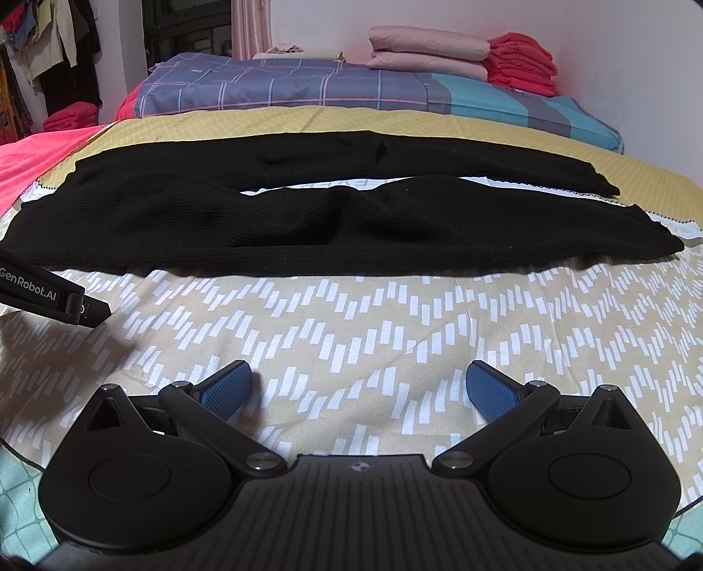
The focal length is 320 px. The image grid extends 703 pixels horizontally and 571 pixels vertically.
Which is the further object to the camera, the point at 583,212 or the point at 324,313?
the point at 583,212

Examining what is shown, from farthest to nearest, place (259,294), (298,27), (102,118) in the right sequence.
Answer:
(102,118), (298,27), (259,294)

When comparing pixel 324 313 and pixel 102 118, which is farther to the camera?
pixel 102 118

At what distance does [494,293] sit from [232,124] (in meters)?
0.467

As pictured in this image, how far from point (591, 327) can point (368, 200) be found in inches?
6.82

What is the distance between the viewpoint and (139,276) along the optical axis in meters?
0.205

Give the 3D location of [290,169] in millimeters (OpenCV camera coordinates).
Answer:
(-74, -125, 333)

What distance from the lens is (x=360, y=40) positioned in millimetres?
1235

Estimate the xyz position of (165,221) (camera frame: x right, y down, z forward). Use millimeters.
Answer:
(-153, -51, 224)

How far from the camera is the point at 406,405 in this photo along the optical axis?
0.436 ft

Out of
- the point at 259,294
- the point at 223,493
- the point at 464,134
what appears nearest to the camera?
the point at 223,493

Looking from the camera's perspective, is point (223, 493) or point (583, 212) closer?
point (223, 493)

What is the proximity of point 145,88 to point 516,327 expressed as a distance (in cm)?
134.6

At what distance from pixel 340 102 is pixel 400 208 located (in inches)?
31.57

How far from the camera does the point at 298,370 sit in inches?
5.99

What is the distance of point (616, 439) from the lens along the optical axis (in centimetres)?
5.1

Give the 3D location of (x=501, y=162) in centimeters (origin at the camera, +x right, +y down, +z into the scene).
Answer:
(17.1, -14.8, 34.7)

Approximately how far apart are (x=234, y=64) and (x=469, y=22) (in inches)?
42.17

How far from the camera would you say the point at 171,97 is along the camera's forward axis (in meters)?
0.852

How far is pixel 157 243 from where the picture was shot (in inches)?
8.53

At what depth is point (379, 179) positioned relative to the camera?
316 millimetres

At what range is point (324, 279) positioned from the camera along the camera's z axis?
0.674ft

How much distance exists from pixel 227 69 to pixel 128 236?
3.750 feet
